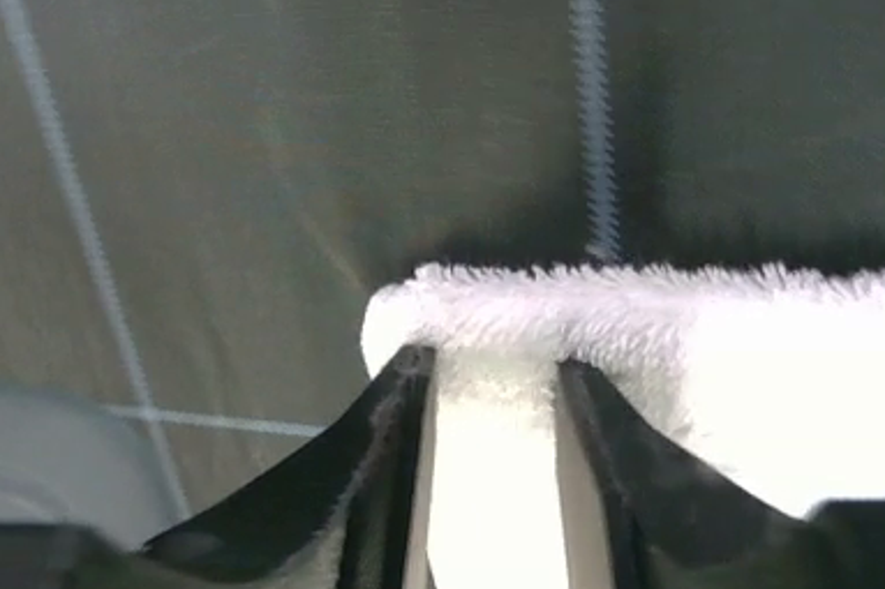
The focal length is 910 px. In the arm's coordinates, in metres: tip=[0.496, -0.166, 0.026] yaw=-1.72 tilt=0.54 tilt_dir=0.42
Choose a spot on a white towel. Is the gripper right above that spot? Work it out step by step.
White towel: at (819, 386)
Where the gripper would land: (494, 370)
Gap right in the image ≈ 0.051 m
Gap up in the image ≈ 0.007 m
Image right, in the arm's axes = (cos(yaw), sin(yaw)) = (cos(-1.72), sin(-1.72)) = (-0.149, -0.989)
Image up, in the arm's axes = (-sin(yaw), cos(yaw)) = (0.989, -0.149)
Move = gap right · image right + gap up · image up = 0.051 · (-0.149, -0.989) + 0.007 · (0.989, -0.149) = (-0.001, -0.051) m
Goal = tip + move = (0.496, -0.166) + (-0.001, -0.051) = (0.495, -0.217) m
Distance to move = √((-0.001)² + (-0.051)²) = 0.051 m
Lined up (within 0.02 m)? 0.051 ≥ 0.02, so no
